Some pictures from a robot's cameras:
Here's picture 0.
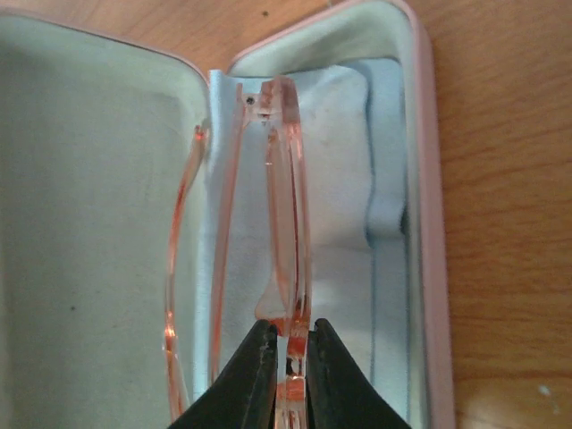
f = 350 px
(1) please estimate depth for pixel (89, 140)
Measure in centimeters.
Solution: roughly 10.0 centimeters
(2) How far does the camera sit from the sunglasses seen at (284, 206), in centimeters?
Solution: roughly 11.3 centimeters
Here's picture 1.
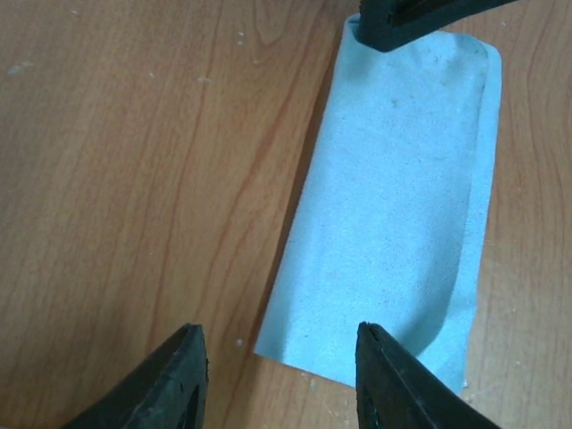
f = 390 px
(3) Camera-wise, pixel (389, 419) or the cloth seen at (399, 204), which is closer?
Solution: pixel (389, 419)
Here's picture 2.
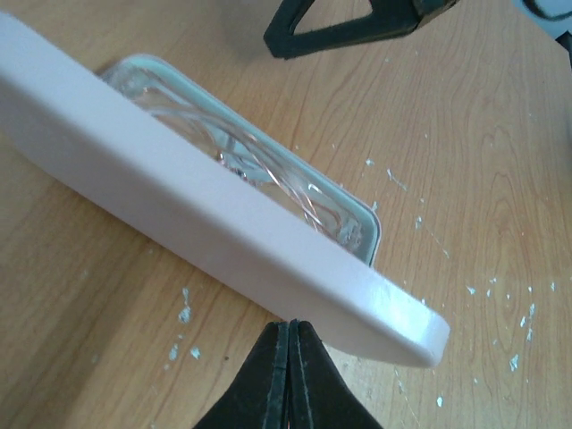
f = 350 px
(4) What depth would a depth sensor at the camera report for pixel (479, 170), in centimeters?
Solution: roughly 29.8 centimeters
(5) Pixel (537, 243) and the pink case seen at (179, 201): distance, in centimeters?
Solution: roughly 31.9 centimeters
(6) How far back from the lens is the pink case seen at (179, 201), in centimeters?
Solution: roughly 9.1 centimeters
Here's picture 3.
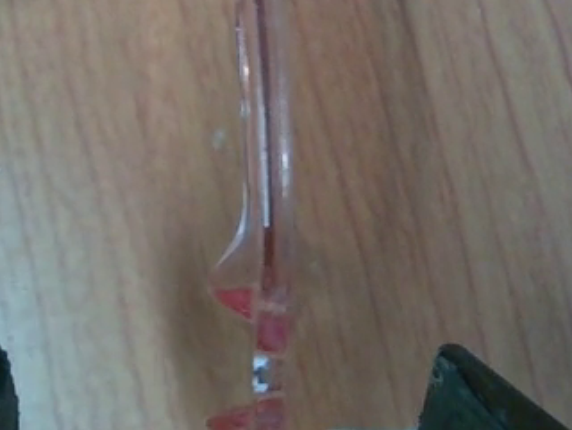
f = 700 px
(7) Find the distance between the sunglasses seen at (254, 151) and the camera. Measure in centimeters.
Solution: roughly 13.3 centimeters
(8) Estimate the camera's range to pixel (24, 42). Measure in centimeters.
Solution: roughly 12.9 centimeters
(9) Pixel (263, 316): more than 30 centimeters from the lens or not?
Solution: no
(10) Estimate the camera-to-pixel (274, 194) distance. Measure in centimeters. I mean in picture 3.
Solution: roughly 13.4 centimeters
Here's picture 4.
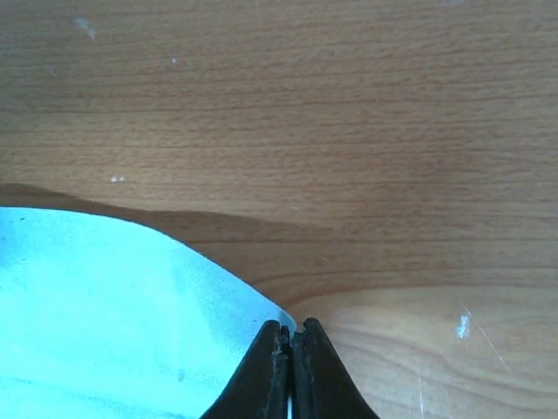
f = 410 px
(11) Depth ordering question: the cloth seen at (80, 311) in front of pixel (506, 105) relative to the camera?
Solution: no
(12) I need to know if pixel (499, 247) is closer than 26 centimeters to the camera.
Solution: yes
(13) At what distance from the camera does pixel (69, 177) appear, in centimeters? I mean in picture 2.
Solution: roughly 12.7 centimeters
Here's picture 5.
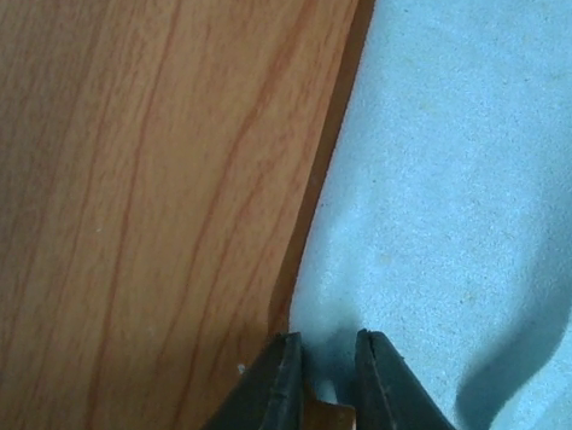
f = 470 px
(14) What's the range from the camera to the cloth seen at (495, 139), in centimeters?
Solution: roughly 10.6 centimeters
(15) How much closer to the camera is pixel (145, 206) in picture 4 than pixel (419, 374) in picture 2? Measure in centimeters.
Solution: 7.1 centimeters
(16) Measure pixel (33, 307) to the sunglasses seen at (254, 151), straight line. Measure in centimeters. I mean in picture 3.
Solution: roughly 5.2 centimeters
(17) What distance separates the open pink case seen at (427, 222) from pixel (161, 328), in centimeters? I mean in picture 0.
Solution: roughly 8.7 centimeters
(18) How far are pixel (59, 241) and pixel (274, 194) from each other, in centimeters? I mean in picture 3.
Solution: roughly 4.2 centimeters
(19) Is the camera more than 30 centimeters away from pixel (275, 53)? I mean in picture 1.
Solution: no
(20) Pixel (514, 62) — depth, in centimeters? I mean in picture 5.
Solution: roughly 10.8 centimeters
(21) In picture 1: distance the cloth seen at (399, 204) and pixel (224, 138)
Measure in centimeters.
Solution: roughly 6.8 centimeters
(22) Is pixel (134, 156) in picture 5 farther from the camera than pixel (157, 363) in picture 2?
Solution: no
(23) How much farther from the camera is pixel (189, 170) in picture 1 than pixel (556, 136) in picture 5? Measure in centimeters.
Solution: 3.1 centimeters
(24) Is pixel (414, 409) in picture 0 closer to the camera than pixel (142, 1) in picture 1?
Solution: yes
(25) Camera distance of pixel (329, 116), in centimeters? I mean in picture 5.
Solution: roughly 10.7 centimeters
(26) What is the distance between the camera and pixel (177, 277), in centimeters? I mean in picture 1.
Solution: roughly 12.9 centimeters
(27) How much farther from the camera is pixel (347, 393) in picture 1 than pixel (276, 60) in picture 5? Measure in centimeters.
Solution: 2.2 centimeters
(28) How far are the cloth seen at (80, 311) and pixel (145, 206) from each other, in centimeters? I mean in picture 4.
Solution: roughly 4.2 centimeters
